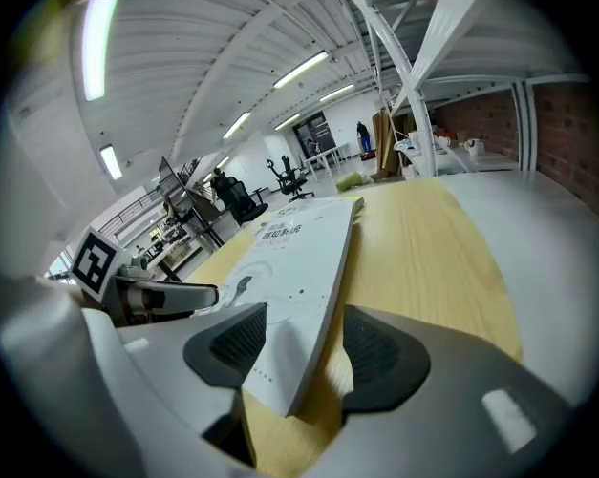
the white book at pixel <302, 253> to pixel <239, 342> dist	10.4 centimetres
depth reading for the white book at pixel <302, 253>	15.5 centimetres
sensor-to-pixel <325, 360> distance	7.8 centimetres
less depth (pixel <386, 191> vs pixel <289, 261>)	pixel <289, 261>
